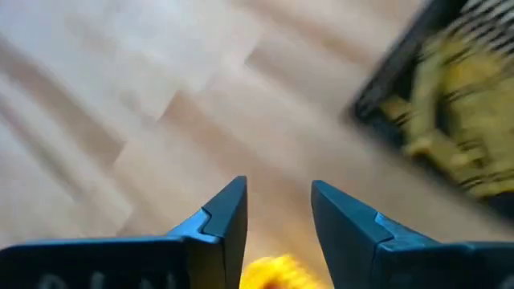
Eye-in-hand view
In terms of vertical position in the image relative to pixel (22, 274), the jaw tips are further up.
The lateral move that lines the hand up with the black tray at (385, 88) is 8.2 centimeters to the right.
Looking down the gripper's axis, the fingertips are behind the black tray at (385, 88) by 10.1 centimeters.
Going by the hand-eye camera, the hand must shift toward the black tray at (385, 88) up.
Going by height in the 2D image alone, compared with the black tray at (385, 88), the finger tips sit lower.
